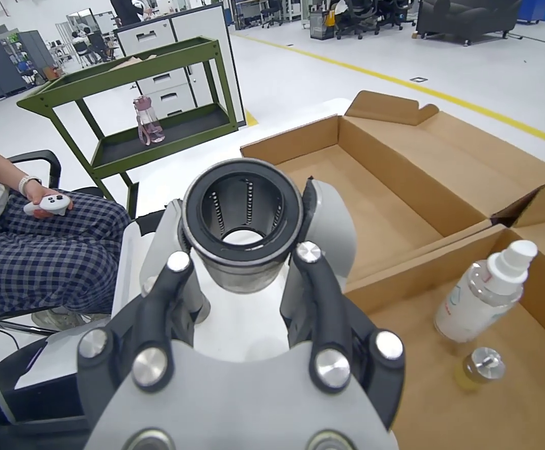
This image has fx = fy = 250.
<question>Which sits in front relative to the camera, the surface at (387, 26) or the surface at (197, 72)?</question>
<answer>The surface at (197, 72)</answer>
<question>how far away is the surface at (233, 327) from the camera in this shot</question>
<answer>0.31 m</answer>
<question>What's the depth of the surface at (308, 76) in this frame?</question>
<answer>2.61 m</answer>
